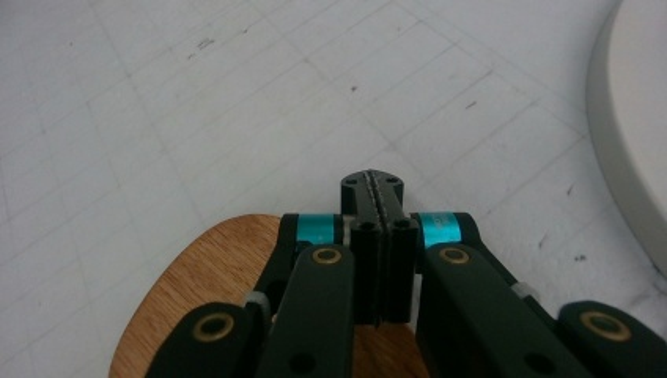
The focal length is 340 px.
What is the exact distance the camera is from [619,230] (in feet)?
0.302

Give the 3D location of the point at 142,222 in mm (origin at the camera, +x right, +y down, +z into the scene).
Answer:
(-71, 13, 126)

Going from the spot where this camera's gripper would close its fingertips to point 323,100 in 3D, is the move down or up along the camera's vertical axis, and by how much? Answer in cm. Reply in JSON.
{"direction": "up", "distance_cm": 4.1}

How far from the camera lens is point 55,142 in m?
0.156

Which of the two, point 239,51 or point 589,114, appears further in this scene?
point 239,51

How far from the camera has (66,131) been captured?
158mm

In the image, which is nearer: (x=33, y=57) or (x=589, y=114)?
(x=589, y=114)

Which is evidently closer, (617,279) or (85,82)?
(617,279)

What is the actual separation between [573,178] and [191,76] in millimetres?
155

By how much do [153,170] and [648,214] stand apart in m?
0.161

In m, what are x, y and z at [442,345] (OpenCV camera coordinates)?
(0.020, 0.029, 0.063)

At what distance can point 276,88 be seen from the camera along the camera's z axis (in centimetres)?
14.1

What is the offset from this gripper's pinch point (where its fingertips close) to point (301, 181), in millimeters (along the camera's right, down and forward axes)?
(-20, -9, 7)

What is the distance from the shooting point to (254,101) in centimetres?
14.1

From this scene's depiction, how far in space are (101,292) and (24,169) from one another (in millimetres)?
82

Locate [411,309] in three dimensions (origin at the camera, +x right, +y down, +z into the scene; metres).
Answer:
(0.018, 0.028, 0.078)

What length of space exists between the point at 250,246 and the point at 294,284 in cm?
3.7

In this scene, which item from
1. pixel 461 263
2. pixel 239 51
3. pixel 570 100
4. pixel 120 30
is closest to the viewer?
pixel 461 263

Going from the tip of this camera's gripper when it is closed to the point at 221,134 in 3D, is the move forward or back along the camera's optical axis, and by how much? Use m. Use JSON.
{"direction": "forward", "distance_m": 0.024}

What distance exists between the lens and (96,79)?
0.170 meters

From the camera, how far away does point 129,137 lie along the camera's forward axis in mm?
147

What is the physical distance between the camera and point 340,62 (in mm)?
140

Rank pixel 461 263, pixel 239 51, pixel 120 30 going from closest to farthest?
pixel 461 263 < pixel 239 51 < pixel 120 30

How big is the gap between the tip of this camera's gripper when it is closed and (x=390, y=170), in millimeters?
16

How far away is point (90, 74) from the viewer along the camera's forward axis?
173mm

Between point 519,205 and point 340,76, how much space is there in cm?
8.1

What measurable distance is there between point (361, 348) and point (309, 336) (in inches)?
1.28
